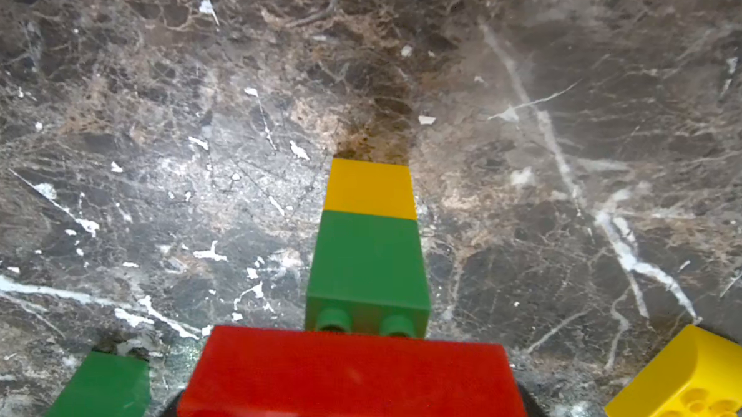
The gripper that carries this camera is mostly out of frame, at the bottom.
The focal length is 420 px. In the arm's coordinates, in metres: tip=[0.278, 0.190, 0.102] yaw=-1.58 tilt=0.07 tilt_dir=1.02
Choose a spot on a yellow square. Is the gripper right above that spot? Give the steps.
Yellow square: at (367, 186)
Where the gripper would land: (354, 409)
Offset right in the image ≈ 0.001 m
Offset up in the image ≈ 0.017 m
Image right, in the arm's axes = (cos(yaw), sin(yaw)) = (cos(-1.58), sin(-1.58)) = (-0.009, -1.000)
Image up, in the arm's axes = (-sin(yaw), cos(yaw)) = (1.000, -0.009)
Move = offset right * image right + offset up * image up = 0.001 * (-0.009, -1.000) + 0.017 * (1.000, -0.009) = (0.017, -0.001) m
Target = tip + move = (0.278, 0.190) + (0.017, -0.001) = (0.295, 0.189) m
Length of the move = sqrt(0.017^2 + (-0.001)^2) = 0.017 m
Lined up (within 0.02 m)? 0.017 < 0.02, so yes
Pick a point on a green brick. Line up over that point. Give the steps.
Green brick: at (367, 283)
Where the gripper would land: (354, 409)
Offset right in the image ≈ 0.003 m
Offset up in the image ≈ 0.015 m
Image right, in the arm's axes = (cos(yaw), sin(yaw)) = (cos(-1.58), sin(-1.58)) = (-0.009, -1.000)
Image up, in the arm's axes = (-sin(yaw), cos(yaw)) = (1.000, -0.009)
Move = offset right * image right + offset up * image up = 0.003 * (-0.009, -1.000) + 0.015 * (1.000, -0.009) = (0.015, -0.003) m
Target = tip + move = (0.278, 0.190) + (0.015, -0.003) = (0.293, 0.187) m
Length of the move = sqrt(0.015^2 + (-0.003)^2) = 0.015 m
Lined up before moving (within 0.02 m)? 0.015 < 0.02, so yes
